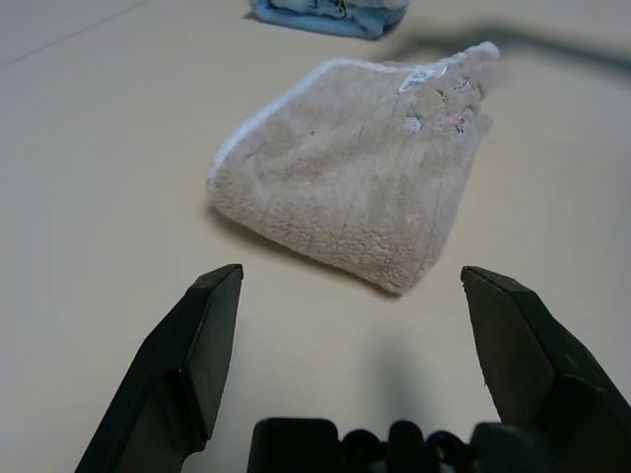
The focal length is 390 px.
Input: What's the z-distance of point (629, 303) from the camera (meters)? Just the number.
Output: 0.202
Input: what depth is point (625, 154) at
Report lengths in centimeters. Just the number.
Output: 28.4
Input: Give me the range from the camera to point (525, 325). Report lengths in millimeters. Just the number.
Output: 85
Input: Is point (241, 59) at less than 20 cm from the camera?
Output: No
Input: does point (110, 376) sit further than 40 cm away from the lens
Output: No
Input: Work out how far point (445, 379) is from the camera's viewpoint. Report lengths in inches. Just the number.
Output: 6.9
